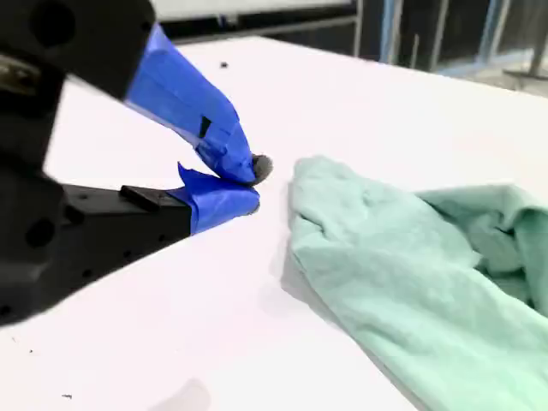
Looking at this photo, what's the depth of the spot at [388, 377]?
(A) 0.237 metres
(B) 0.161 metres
(B)
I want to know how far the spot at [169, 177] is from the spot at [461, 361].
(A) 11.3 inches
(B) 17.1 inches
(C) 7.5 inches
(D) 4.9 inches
(A)
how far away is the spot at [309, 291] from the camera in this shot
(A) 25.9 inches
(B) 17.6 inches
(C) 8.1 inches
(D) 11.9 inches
(C)
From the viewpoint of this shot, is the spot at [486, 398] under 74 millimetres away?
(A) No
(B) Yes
(A)
